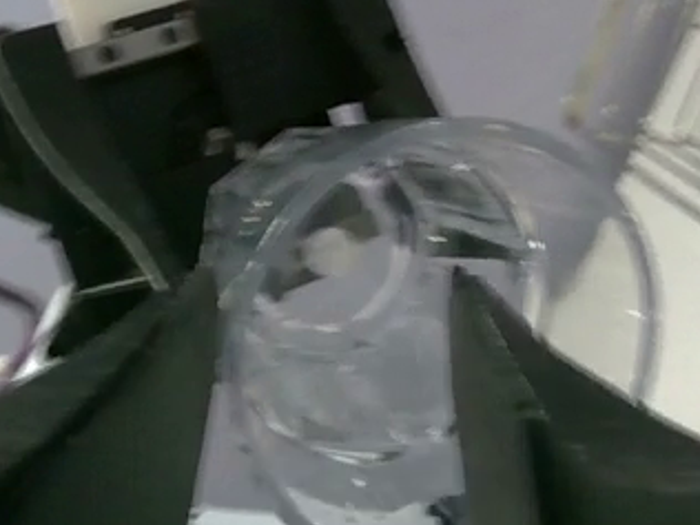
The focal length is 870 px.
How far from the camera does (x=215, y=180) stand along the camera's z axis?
0.269 m

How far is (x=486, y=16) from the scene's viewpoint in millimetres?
717

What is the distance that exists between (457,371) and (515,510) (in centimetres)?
5.4

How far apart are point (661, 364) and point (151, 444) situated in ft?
1.940

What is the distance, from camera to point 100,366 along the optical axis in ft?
0.333

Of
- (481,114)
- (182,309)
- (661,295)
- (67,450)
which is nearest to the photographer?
(67,450)

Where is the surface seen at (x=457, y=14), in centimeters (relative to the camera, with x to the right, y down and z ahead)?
(9.0, -20.8, 71.4)

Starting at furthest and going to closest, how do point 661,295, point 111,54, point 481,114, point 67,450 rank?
point 481,114 > point 661,295 > point 111,54 > point 67,450

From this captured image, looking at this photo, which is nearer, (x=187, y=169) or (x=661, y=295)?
(x=187, y=169)

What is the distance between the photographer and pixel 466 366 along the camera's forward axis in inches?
4.94

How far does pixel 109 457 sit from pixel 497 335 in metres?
0.049

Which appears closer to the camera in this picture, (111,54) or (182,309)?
(182,309)

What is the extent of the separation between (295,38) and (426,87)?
0.165 feet

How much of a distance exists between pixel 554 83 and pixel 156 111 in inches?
21.33

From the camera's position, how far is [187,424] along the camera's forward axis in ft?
0.416

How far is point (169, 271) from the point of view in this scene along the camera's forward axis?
206 millimetres

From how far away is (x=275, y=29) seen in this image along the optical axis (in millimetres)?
272

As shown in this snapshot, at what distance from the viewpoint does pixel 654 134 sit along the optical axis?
0.720 metres

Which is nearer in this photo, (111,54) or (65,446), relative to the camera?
(65,446)

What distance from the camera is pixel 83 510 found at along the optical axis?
8.4 cm

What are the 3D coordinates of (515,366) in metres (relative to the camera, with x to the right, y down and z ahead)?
(0.019, 0.012, 0.100)

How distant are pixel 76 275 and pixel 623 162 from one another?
613 millimetres

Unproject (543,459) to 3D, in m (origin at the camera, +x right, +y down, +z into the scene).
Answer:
(0.016, 0.017, 0.075)
